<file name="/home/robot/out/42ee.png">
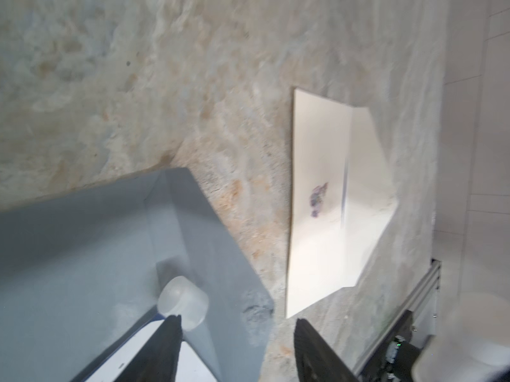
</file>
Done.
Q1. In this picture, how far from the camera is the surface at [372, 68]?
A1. 30.4 cm

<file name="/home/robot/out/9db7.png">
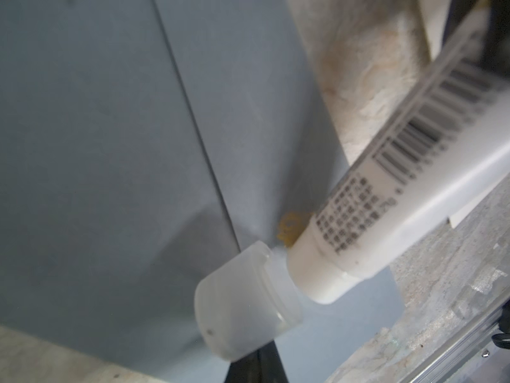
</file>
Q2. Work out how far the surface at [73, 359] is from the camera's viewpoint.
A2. 7.0 cm

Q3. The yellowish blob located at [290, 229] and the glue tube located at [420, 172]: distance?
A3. 4.8 cm

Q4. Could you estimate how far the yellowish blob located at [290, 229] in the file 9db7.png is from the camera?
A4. 8.5 cm

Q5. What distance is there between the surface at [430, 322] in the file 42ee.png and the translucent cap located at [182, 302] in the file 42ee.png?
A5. 74.2 cm

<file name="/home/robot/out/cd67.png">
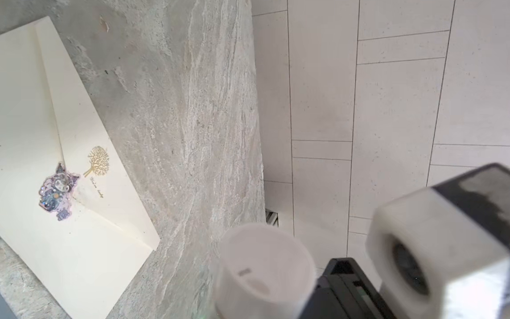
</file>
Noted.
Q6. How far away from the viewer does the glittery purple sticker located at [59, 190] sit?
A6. 21.0 cm

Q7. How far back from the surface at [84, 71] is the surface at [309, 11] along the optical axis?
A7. 34.0 cm

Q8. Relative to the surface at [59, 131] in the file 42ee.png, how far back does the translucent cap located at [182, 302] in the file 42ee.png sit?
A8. 4.3 cm

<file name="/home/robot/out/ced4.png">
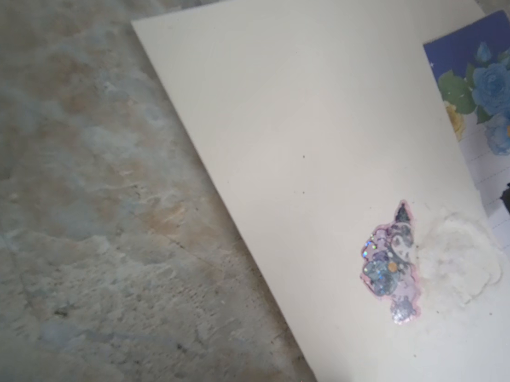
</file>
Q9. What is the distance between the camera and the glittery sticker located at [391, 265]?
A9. 10.4 cm

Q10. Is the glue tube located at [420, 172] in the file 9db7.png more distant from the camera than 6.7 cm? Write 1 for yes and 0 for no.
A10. 0

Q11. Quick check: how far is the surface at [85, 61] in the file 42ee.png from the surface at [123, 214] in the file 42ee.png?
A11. 8.1 cm

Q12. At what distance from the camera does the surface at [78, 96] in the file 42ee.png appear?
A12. 11.1 cm

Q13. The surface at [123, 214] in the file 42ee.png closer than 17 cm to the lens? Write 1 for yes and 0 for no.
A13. 1

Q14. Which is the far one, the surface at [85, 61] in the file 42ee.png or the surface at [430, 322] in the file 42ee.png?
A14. The surface at [430, 322] in the file 42ee.png

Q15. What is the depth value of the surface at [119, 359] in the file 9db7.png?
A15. 7.6 cm

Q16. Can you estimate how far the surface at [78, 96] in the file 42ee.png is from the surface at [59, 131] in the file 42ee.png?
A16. 2.0 cm

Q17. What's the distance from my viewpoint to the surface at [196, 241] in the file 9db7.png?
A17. 7.1 cm

